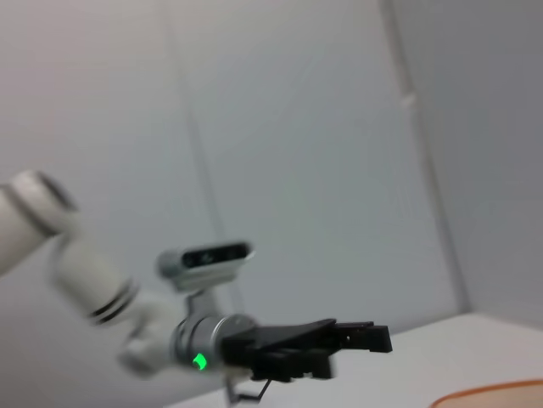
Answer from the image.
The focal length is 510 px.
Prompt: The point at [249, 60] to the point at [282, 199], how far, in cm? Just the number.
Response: 24.4

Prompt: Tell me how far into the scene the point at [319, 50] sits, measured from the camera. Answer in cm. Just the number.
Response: 91.0

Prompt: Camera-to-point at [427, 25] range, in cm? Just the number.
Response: 88.7

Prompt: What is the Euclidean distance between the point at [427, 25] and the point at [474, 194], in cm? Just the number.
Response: 30.0

